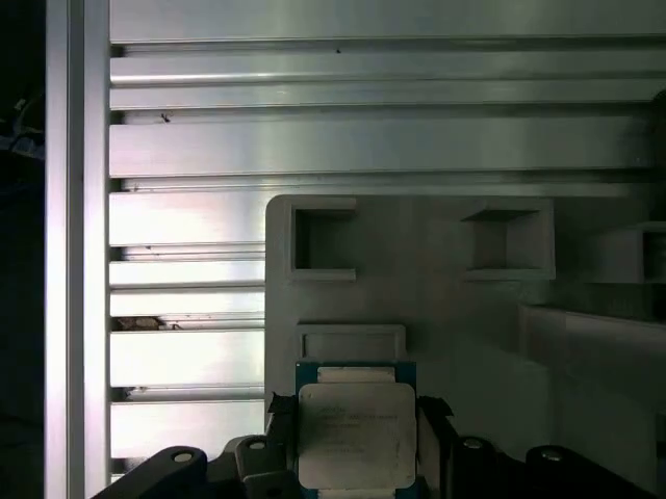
[request] Which sits closer to the camera, the surface at (x=641, y=83) or the cpu located at (x=356, y=438), in this frame?
[reply] The cpu located at (x=356, y=438).
[request] Which sits closer to the camera, the surface at (x=623, y=432) or the surface at (x=621, y=356), in this frame?
[reply] The surface at (x=621, y=356).
[request] How far is the surface at (x=235, y=191) located from the cpu located at (x=356, y=438)?
[reply] 14.9 cm.
[request] Tell me the distance between the camera and the surface at (x=229, y=424).
[reply] 23.1 cm.
[request] What's the distance to the surface at (x=169, y=420) from the camera position?
[reply] 23.1 cm.
